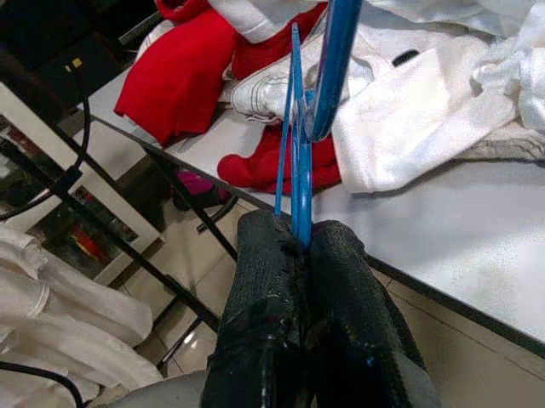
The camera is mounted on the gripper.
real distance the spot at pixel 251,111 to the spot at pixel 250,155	6 centimetres
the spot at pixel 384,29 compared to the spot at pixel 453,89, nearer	the spot at pixel 453,89
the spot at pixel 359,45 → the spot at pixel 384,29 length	2 centimetres
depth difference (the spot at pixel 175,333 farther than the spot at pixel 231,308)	113 centimetres
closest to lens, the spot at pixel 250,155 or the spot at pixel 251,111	the spot at pixel 251,111
